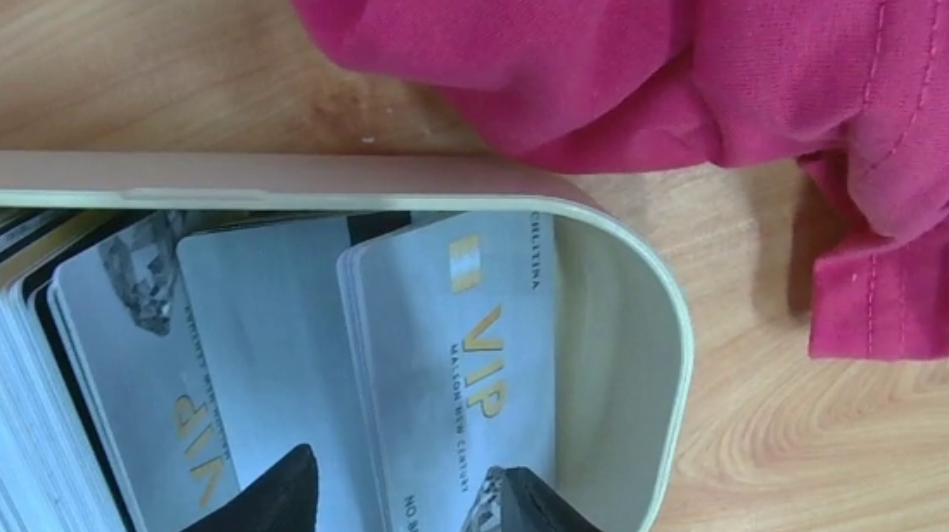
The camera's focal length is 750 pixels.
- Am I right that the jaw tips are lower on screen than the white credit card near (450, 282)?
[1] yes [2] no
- [1] yes
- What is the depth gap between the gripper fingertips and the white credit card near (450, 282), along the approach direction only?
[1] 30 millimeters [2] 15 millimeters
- [1] 30 millimeters
